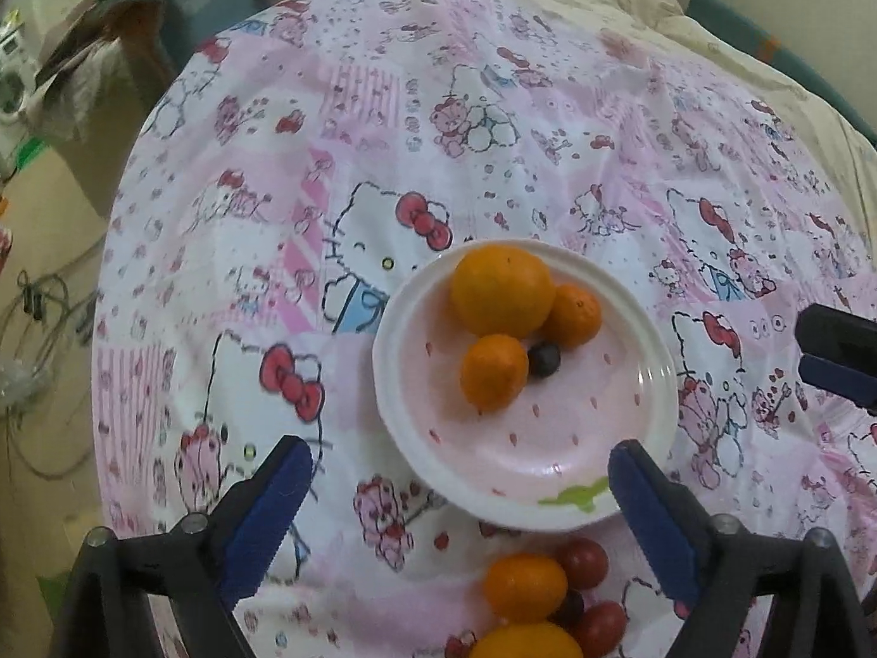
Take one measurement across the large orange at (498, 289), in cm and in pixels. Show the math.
True size: about 6.5 cm
Edges: (450, 286), (555, 293)
Apparent size = sqrt((555 - 450)^2 + (293 - 286)^2) = 105 px
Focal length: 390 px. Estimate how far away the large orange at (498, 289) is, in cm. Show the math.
Distance = focal length * true size / apparent size = 390 * 6.5 / 105 = 24.1 cm
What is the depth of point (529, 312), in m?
0.229
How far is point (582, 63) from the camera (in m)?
0.465
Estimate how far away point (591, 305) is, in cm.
24.8
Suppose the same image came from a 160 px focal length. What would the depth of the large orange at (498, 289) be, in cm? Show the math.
Distance = focal length * true size / apparent size = 160 * 6.5 / 105 = 9.9 cm
